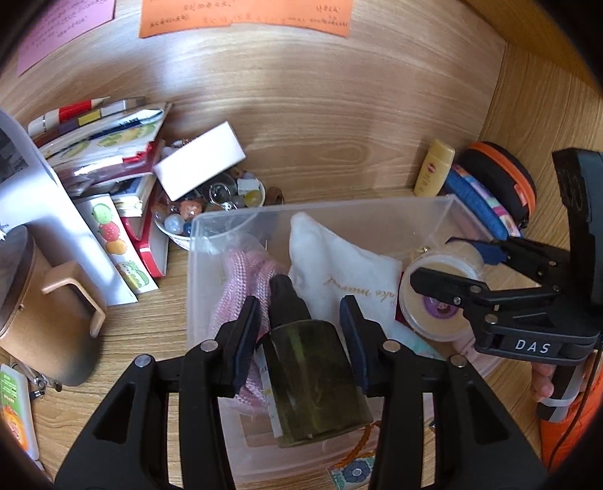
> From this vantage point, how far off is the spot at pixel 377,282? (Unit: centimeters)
15.7
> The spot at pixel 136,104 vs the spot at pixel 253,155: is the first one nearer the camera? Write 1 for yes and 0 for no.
1
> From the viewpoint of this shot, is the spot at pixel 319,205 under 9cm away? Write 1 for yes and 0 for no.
0
